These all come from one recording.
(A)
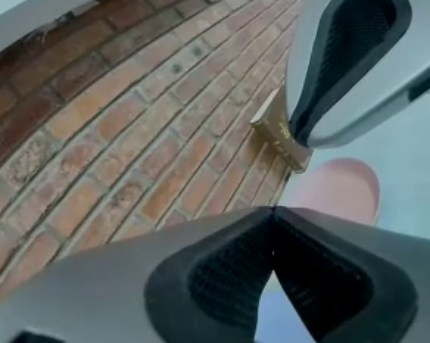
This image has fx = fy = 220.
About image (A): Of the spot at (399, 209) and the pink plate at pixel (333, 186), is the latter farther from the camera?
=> yes
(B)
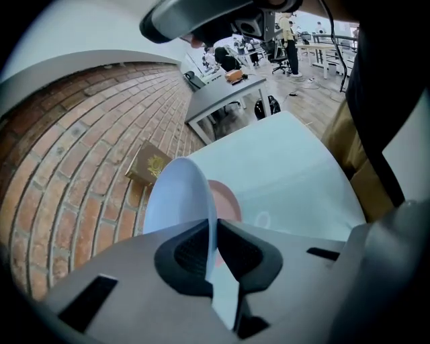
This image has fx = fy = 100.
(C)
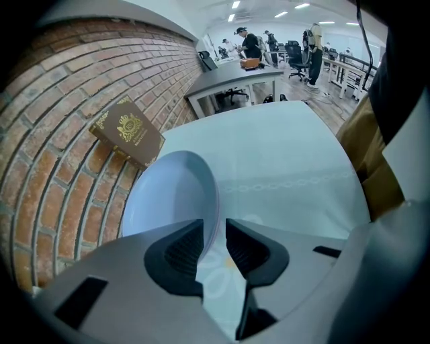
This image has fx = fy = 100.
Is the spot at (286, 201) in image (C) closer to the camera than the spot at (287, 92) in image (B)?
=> yes
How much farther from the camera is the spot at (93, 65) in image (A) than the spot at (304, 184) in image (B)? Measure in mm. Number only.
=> 224
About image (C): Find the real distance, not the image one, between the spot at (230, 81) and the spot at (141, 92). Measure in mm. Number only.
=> 636
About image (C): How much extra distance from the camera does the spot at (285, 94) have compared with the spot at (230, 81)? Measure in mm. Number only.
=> 954
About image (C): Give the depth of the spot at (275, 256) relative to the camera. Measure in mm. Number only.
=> 41
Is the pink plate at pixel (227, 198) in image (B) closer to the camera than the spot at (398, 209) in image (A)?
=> yes
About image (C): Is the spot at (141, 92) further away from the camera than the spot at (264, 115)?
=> yes
